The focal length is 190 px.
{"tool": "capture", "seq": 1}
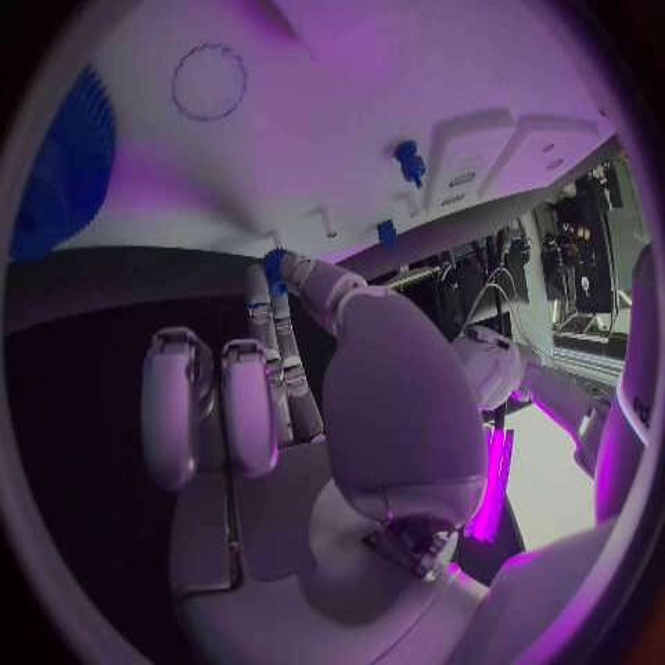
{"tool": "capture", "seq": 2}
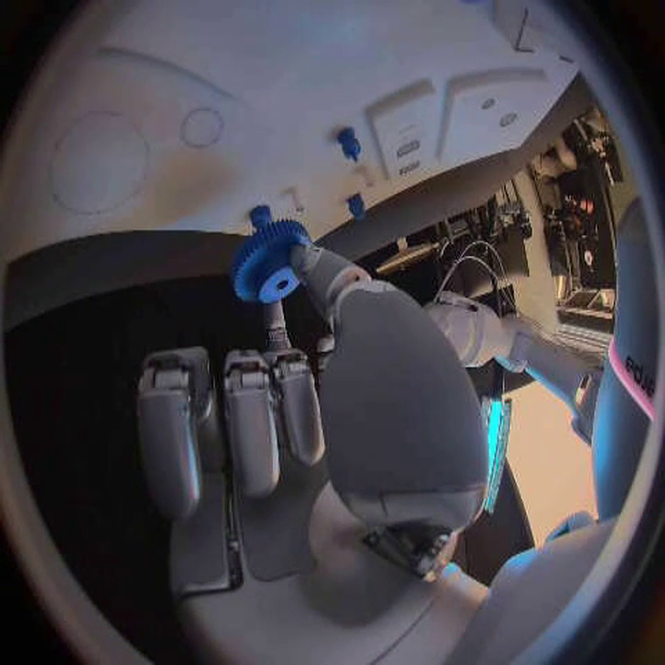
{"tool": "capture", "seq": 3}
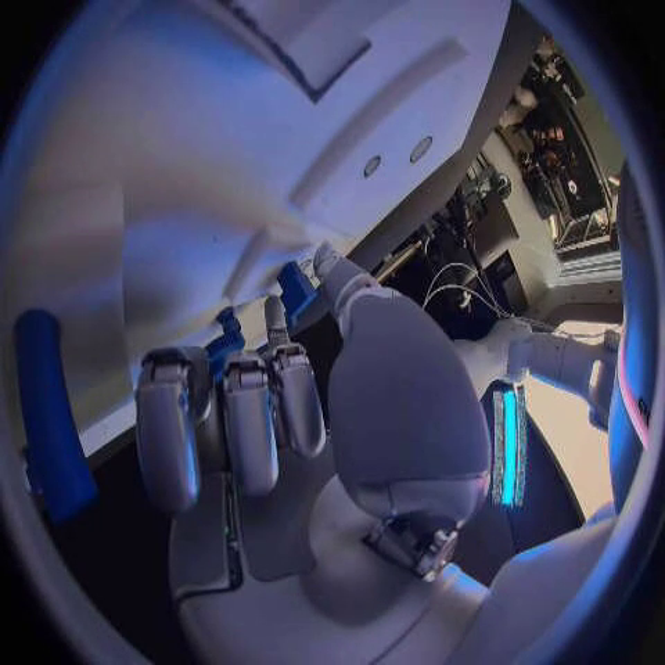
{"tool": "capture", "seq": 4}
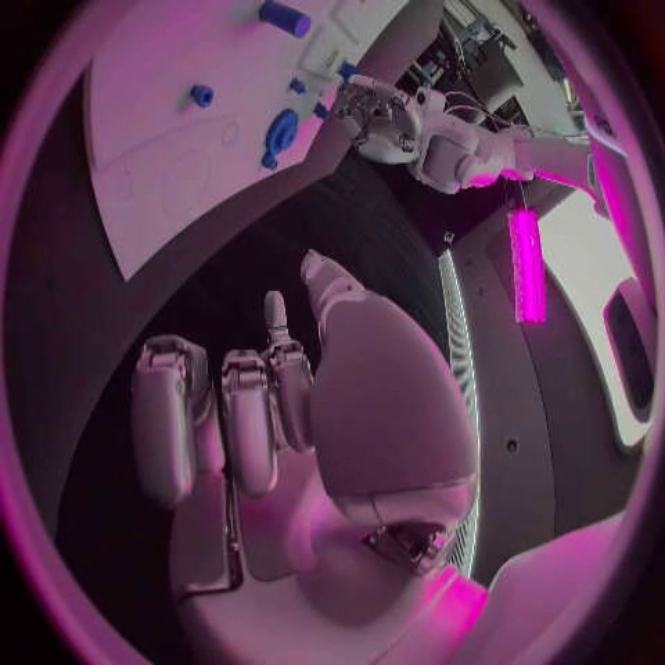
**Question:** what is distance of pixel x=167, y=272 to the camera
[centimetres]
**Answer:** 19.6 cm

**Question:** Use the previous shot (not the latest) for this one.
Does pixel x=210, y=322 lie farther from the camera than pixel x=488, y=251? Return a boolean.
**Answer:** false

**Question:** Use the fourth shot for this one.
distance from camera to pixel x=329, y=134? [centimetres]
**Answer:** 37.1 cm

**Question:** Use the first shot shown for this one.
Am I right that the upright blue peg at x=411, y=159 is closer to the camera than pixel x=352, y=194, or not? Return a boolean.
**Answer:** true

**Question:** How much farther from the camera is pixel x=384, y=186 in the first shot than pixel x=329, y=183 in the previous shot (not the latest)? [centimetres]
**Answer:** 4.2 cm

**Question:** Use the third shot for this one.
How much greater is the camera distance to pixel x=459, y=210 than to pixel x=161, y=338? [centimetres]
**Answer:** 37.8 cm

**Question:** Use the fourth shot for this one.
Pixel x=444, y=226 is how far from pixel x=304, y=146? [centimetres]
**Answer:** 294.8 cm

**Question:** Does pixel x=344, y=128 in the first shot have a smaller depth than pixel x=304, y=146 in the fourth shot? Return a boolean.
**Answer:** true

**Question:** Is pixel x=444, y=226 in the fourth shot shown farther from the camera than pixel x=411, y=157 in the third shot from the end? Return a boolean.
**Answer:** true

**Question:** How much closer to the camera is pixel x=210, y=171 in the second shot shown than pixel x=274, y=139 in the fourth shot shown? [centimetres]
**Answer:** 10.2 cm

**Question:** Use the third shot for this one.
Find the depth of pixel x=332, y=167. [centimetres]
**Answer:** 7.4 cm

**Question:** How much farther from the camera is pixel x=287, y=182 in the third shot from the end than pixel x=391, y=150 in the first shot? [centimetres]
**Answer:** 6.2 cm

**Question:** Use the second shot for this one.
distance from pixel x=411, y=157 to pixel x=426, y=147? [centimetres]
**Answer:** 1.9 cm

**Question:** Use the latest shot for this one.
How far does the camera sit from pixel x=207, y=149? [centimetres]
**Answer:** 12.8 cm

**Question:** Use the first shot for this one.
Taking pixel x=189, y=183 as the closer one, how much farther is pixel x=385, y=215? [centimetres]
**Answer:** 11.3 cm

